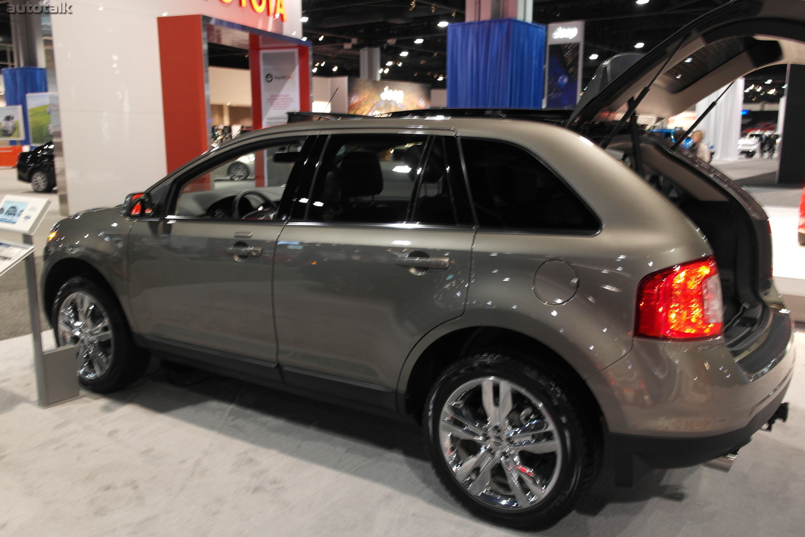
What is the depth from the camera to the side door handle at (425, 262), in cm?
274.0
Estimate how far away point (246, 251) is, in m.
3.28
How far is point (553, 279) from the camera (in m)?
2.43
